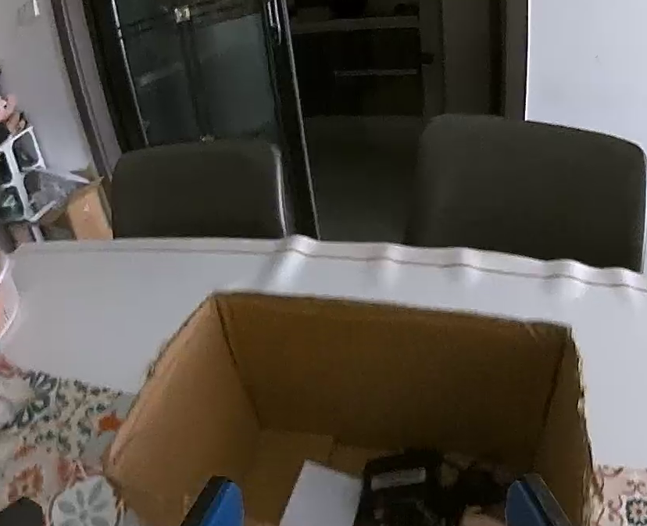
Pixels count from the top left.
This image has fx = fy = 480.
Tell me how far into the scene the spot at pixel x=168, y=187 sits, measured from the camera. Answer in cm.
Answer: around 79 cm
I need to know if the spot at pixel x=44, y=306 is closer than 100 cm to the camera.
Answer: yes
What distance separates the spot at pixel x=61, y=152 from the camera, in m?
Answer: around 1.84 m
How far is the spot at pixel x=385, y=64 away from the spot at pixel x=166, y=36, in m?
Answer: around 1.95 m
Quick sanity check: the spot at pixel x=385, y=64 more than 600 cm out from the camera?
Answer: no
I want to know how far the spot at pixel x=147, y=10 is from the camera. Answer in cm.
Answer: around 152 cm
